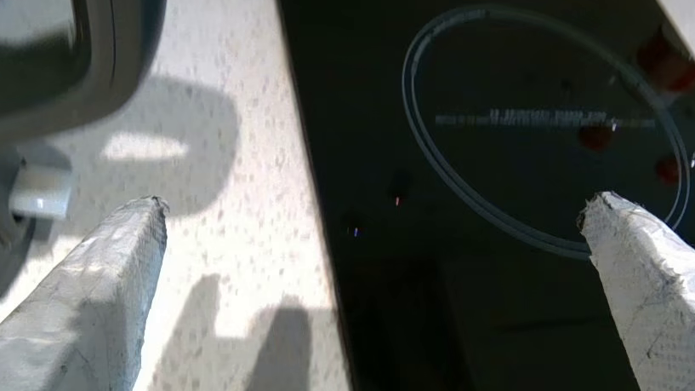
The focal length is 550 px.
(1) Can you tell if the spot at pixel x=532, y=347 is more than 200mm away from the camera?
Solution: yes
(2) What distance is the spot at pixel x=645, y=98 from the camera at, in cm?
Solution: 39.0cm
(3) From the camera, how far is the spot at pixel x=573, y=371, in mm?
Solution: 257mm
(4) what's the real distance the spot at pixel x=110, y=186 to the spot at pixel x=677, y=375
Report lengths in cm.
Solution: 22.9cm
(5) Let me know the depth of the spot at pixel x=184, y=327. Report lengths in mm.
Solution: 222mm
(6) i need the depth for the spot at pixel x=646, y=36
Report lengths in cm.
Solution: 43.3cm
